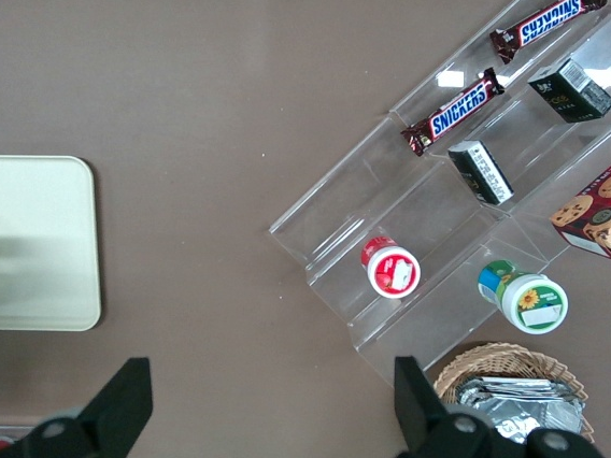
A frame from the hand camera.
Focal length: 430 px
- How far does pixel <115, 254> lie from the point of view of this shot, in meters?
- 0.622 m.
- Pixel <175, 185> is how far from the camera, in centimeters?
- 60.2 cm.
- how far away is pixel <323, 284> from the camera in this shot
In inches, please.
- 23.7 in.
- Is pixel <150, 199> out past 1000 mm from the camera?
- No.
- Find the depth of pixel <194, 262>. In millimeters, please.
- 622 mm.
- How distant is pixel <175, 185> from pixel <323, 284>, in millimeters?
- 251 mm.
